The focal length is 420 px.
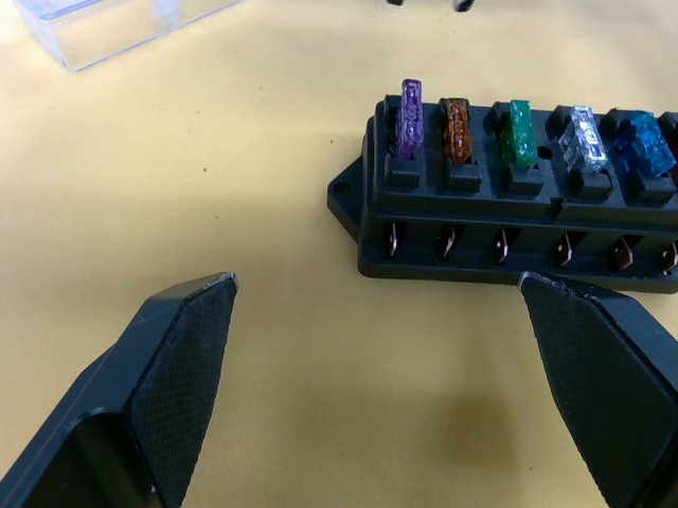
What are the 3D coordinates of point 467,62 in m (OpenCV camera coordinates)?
(0.054, -0.078, 0.175)

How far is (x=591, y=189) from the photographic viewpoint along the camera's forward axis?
0.326 ft

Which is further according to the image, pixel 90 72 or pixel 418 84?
pixel 90 72

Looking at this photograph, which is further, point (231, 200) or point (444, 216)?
point (231, 200)

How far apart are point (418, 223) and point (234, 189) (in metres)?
0.06

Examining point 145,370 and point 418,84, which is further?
point 418,84

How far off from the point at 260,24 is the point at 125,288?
0.13 meters

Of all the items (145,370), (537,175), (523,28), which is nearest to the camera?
(145,370)

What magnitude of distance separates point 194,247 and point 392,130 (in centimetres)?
6.6

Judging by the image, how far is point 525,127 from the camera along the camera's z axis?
103 millimetres

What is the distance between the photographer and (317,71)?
17.0 cm

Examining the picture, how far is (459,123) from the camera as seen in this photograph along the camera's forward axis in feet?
0.34

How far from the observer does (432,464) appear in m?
0.09

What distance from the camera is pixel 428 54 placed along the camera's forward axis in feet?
0.58

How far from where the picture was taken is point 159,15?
0.609 ft

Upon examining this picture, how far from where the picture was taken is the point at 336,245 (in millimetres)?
126

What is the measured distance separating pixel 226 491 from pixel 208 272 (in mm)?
56

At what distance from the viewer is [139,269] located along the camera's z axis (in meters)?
0.12

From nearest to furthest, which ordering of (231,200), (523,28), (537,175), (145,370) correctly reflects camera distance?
1. (145,370)
2. (537,175)
3. (231,200)
4. (523,28)

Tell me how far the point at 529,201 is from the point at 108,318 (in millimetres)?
112

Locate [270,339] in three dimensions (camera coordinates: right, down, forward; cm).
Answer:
(-1.7, 2.3, 10.8)

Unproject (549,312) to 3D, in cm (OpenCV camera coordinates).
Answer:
(4.5, 1.4, 8.8)

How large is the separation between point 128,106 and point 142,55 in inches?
1.23
